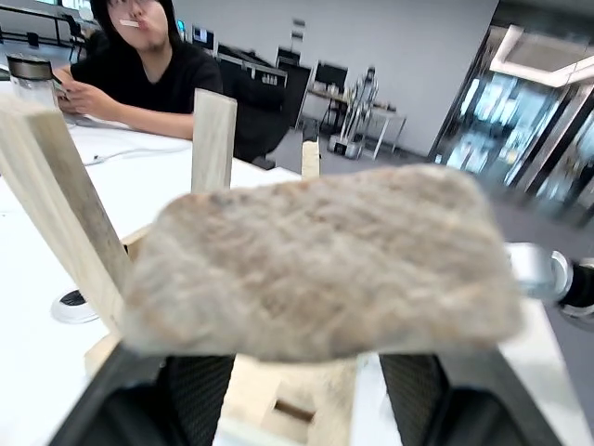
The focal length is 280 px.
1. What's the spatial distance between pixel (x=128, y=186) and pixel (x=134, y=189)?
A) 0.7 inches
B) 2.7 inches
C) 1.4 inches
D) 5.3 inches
A)
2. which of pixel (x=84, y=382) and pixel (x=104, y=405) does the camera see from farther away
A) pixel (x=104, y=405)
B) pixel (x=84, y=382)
B)
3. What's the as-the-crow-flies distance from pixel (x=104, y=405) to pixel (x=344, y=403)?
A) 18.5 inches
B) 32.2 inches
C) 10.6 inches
C)
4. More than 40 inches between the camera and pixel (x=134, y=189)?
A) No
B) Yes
A)
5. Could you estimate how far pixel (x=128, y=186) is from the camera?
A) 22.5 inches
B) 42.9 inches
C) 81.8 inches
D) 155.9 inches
A)
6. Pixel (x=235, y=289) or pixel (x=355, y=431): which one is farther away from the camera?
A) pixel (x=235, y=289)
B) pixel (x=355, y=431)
B)
